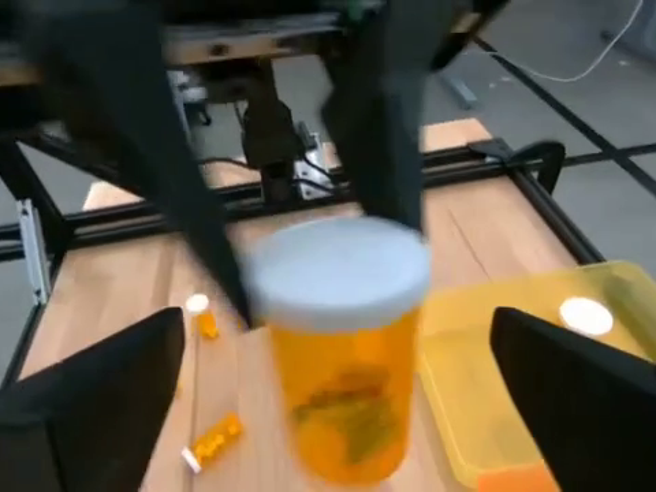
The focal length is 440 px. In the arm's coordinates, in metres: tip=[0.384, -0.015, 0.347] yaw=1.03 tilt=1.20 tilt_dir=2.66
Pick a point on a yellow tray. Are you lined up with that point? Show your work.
Yellow tray: pixel (472, 377)
Where the gripper would land if it went straight down: (336, 323)
Error right in the image ≈ 0.126 m
Error up in the image ≈ 0.186 m, after correcting for the viewing angle (in raw pixels, the point is below the landing spot)
Image right, in the arm's axes = (cos(yaw), sin(yaw)) = (cos(1.03), sin(1.03)) = (0.515, 0.857)
Image up, in the arm's axes = (-sin(yaw), cos(yaw)) = (-0.857, 0.515)
Move = error right · image right + error up · image up = 0.126 · (0.515, 0.857) + 0.186 · (-0.857, 0.515) = (-0.095, 0.204) m
Goal = tip + move = (0.384, -0.015) + (-0.095, 0.204) = (0.289, 0.189) m
Length of the move = √((-0.095)² + 0.204²) = 0.225 m
Lined up (within 0.02 m)? 0.225 ≥ 0.02, so no
